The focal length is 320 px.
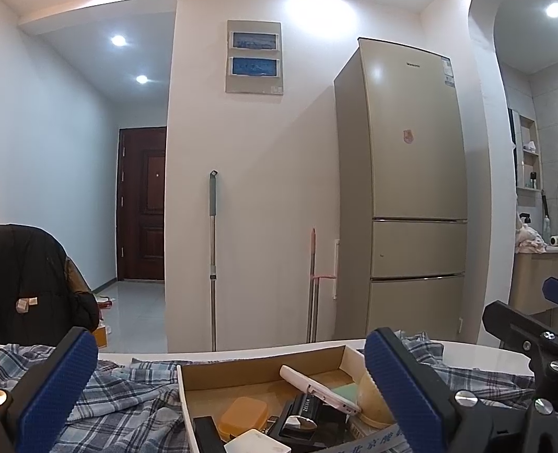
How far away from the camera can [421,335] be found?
509mm

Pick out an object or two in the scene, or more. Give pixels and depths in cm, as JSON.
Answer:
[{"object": "white square block", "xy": [258, 447], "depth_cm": 22.6}, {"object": "orange case", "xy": [243, 416], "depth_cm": 28.7}, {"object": "white remote", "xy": [318, 388], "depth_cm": 30.3}]

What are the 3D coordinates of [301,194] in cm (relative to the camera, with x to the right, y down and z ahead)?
(12.1, -17.0, 172.9)

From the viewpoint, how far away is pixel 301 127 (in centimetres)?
172.6

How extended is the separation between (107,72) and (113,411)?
3447 millimetres

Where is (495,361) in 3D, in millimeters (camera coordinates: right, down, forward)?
(390, 226, 432)

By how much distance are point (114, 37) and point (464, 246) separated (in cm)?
288.9

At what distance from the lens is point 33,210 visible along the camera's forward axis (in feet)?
6.626

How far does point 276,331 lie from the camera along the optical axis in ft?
5.583

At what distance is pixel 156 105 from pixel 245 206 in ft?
10.576

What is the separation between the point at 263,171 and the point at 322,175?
325 mm

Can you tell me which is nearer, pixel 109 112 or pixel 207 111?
pixel 207 111

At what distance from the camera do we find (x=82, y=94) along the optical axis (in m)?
2.760

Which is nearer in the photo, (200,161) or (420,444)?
(420,444)

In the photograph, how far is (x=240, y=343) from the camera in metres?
1.671

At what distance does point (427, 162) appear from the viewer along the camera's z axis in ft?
4.270

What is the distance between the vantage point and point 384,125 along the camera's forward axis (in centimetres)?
127.4

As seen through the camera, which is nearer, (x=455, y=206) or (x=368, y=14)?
(x=455, y=206)
